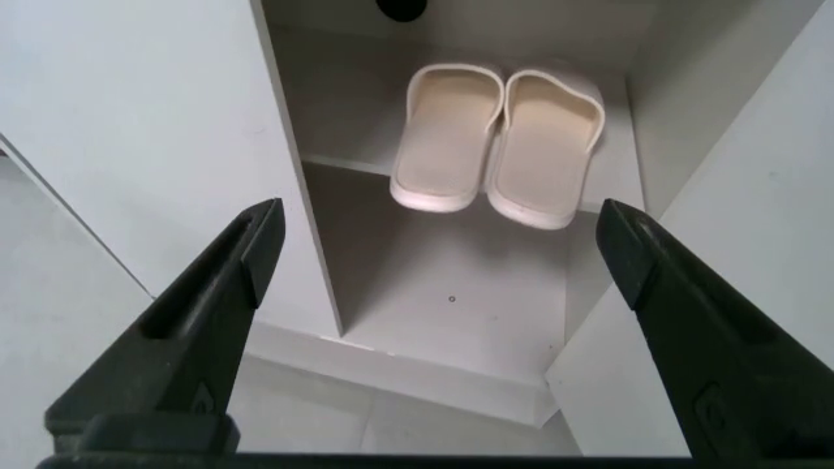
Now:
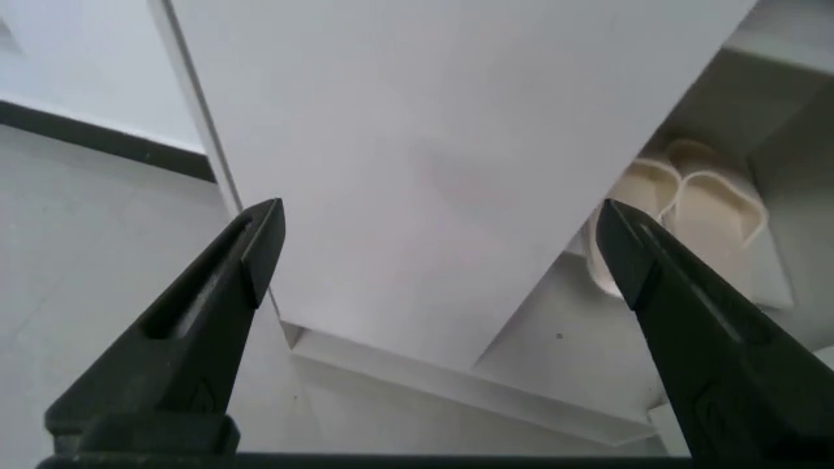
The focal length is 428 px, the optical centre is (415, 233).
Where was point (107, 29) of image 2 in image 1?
out of view
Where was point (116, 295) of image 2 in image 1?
[50, 292]
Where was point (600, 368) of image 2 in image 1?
[491, 329]
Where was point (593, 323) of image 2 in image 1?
[491, 284]
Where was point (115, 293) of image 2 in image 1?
[49, 291]
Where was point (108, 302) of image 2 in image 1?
[41, 300]
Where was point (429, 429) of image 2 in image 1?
[328, 409]
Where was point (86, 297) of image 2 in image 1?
[21, 296]
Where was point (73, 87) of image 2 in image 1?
out of view
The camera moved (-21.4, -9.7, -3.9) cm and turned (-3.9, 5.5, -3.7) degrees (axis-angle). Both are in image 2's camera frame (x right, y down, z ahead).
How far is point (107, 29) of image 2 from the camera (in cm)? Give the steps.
Match in image 1: out of view, so can't triangulate
Estimated depth ≈ 52.6 cm
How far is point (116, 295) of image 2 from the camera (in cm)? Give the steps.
Match in image 1: (50, 292)
Lens distortion: small
Without the rotation = (50, 292) rotated by (3.9, -5.5, 3.7) degrees = (-28, 240)
Parallax in x = -28 − 116 = -144 px
Pixels from centre = -28 − 415 = -443 px
Depth = (focal length × move right − pixels from centre × move ahead) / parallax = (428 × (-21.4) − (-443) × (-3.9)) / (-144) = (-9159.2 − 1727.7) / (-144) = -10886.9 / (-144) = 75.6 cm
